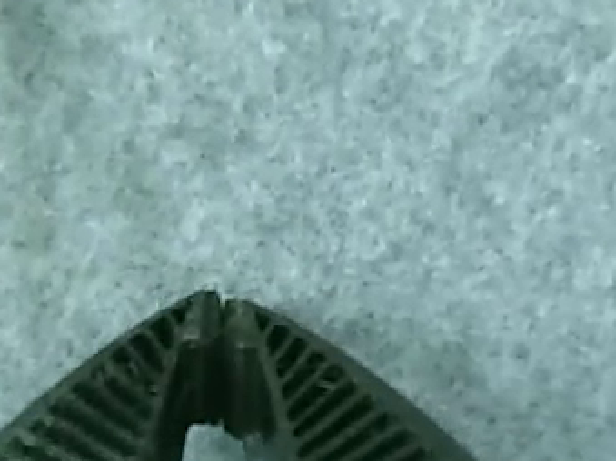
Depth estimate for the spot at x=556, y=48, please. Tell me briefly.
Along the camera's viewing axis, the spot at x=556, y=48 is 13.0 cm out.
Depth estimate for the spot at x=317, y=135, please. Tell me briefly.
Along the camera's viewing axis, the spot at x=317, y=135 is 13.0 cm out.
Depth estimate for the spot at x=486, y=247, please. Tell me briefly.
Along the camera's viewing axis, the spot at x=486, y=247 is 13.3 cm out.
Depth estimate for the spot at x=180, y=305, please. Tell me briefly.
Along the camera's viewing axis, the spot at x=180, y=305 is 11.8 cm out.
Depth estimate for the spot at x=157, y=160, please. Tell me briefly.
Along the camera's viewing axis, the spot at x=157, y=160 is 12.9 cm out.
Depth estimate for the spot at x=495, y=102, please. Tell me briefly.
Along the camera's viewing axis, the spot at x=495, y=102 is 13.1 cm out.
